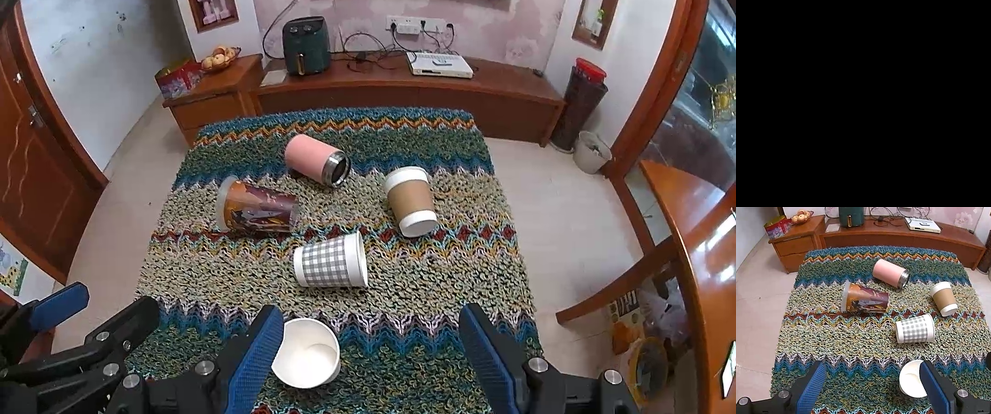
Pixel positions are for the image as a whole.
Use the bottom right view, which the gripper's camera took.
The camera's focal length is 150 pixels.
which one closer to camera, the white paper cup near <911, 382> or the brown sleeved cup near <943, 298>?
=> the white paper cup
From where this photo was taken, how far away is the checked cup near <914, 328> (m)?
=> 0.326m
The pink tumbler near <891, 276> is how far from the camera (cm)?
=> 43.4cm
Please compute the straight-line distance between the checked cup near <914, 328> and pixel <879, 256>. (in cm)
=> 34.6cm
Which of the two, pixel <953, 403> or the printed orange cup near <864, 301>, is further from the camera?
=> the printed orange cup near <864, 301>
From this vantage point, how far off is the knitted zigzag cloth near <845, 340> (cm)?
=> 38.5cm
